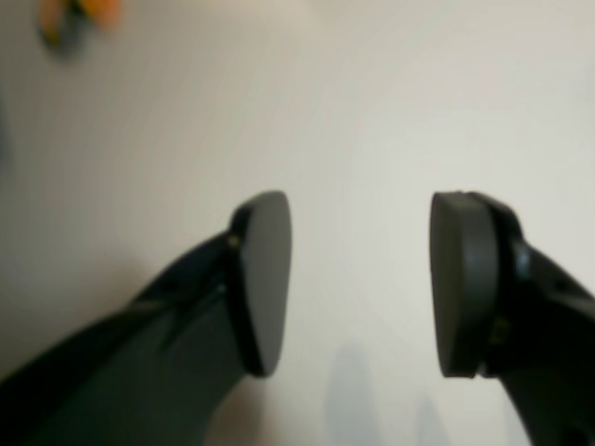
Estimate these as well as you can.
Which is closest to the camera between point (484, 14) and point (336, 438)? point (336, 438)
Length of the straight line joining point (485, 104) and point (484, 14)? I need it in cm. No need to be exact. 6 cm
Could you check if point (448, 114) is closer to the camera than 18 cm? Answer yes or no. no
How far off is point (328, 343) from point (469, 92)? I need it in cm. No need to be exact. 17 cm
